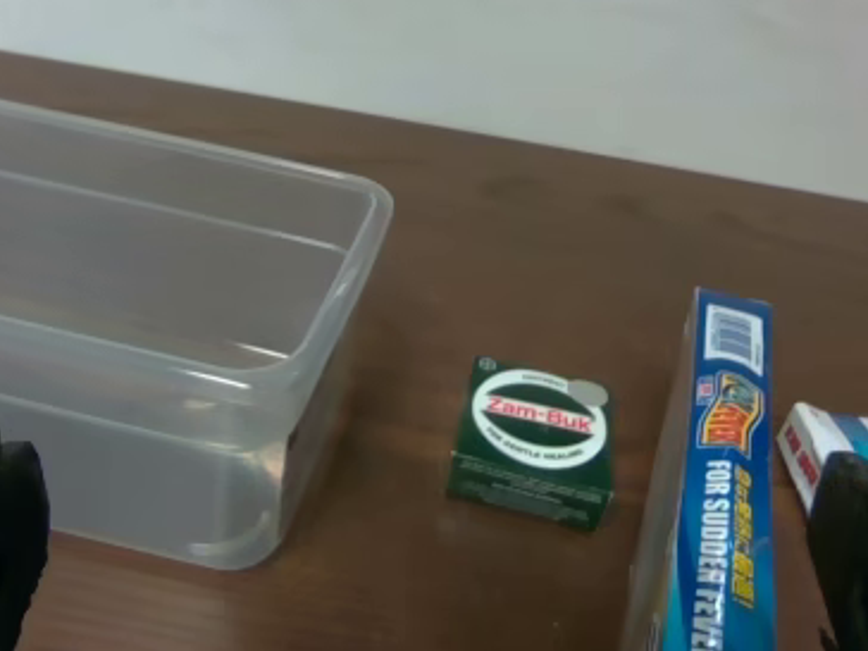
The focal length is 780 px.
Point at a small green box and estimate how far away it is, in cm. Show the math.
Location: (532, 454)
Opposite edges: (461, 426), (612, 462)
Size in pixels = sqrt((612 - 461)^2 + (462 - 426)^2) = 155 px
True size ≈ 6.0 cm
Depth = focal length * true size / size in pixels = 780 * 6.0 / 155 = 30.2 cm
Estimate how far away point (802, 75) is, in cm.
56.4
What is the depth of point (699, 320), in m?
0.258
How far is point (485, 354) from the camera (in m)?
0.386
